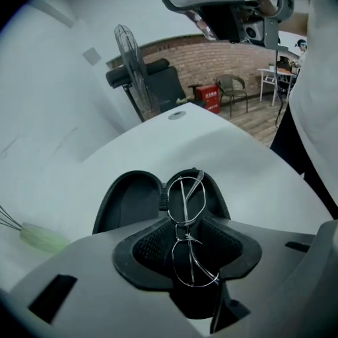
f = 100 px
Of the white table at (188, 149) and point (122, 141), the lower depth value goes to the white table at (188, 149).
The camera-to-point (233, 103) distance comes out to 1.555 meters.
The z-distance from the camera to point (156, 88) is 1.189 meters.
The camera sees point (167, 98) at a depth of 1.292 meters.
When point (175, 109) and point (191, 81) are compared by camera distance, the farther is point (191, 81).
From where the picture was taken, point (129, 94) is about 0.741 meters away.
